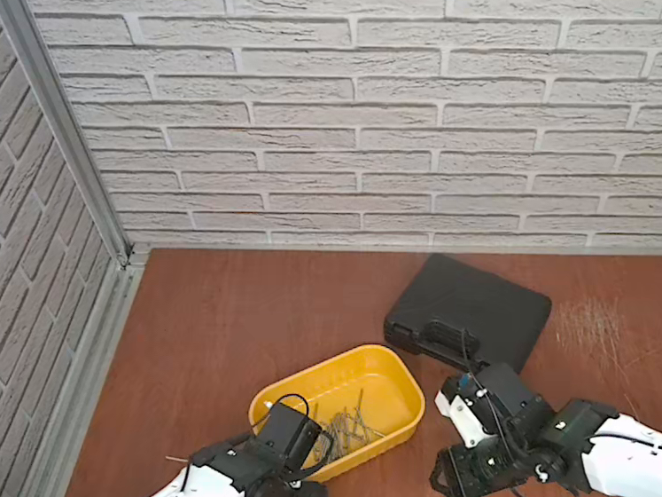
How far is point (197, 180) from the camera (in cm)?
115.0
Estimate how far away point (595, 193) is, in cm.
117.8
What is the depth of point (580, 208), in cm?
119.8
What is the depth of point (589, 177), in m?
1.146
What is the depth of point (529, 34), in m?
0.944
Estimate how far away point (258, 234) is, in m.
1.244
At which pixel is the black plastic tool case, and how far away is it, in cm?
(461, 313), 107.6 cm
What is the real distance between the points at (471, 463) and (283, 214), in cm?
65.7
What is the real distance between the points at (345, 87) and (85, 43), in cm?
38.7
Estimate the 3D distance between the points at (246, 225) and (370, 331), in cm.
33.5
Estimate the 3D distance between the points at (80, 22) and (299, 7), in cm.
32.0
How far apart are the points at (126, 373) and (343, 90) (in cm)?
57.9
